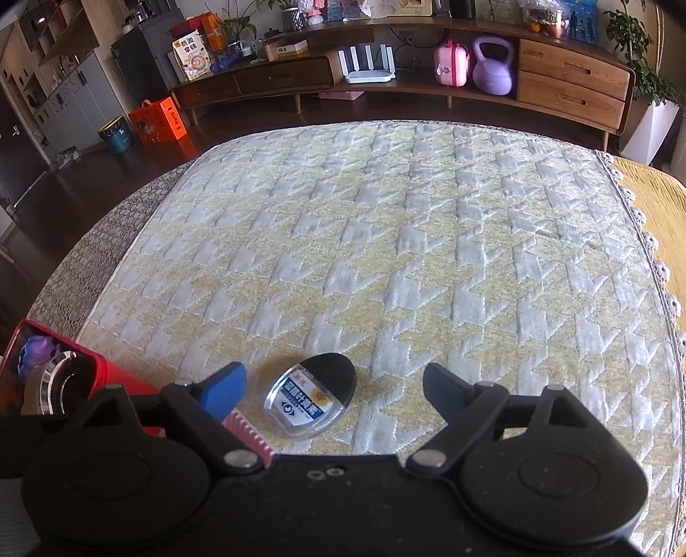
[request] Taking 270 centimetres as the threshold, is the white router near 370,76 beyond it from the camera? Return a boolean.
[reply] False
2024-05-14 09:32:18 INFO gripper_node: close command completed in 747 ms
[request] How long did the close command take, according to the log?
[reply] 747 ms
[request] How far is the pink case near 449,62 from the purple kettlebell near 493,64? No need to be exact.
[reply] 19 centimetres
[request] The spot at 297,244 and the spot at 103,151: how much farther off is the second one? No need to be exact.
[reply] 205 centimetres
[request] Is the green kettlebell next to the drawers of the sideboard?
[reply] Yes, but it's purple, not green.
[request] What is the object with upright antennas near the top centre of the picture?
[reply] It is a white router.
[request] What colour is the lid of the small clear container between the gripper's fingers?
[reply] The lid is black.
